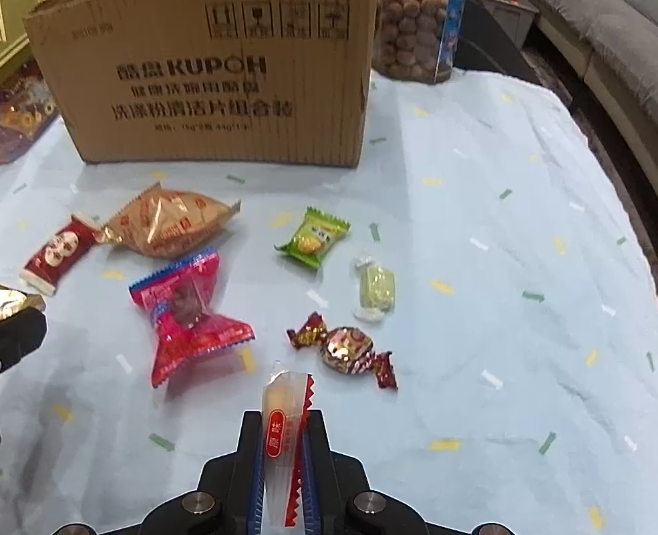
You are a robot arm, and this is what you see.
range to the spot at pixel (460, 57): 45.4 cm
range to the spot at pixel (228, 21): 20.4 cm
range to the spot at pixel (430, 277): 24.9 cm
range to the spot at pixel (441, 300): 23.9 cm
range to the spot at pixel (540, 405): 20.2 cm
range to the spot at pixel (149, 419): 18.9 cm
